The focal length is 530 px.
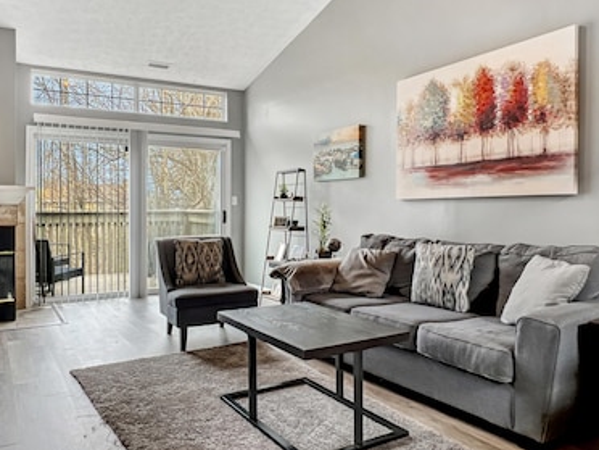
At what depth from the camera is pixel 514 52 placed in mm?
3575

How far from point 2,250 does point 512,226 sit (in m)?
4.63

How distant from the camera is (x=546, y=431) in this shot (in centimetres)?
242

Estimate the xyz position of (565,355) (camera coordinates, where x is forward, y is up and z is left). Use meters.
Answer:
(2.42, -0.58, -1.18)

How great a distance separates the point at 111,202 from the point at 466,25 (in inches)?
174

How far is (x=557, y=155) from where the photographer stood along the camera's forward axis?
3.35 meters

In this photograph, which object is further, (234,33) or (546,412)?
(234,33)

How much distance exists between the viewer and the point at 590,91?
127 inches

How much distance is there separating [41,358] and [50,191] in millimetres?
2668

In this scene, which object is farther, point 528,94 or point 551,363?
point 528,94

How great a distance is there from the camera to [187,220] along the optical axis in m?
6.94

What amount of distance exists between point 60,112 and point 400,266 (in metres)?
4.34

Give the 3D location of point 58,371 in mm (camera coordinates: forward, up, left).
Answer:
(3581, -992, 1639)

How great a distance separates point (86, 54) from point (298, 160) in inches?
103

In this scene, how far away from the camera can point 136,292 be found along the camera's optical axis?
21.2ft

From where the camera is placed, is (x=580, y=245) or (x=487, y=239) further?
(x=487, y=239)

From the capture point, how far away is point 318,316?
3032mm

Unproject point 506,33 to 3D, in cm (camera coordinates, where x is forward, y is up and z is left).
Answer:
(367, 132, -141)

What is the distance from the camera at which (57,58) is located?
19.0 ft

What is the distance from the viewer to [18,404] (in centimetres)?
300

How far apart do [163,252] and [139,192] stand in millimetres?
2342

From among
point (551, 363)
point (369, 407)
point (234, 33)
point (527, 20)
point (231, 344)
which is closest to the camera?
point (551, 363)

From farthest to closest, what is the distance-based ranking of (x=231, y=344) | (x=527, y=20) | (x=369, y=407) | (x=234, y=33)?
(x=234, y=33) → (x=231, y=344) → (x=527, y=20) → (x=369, y=407)
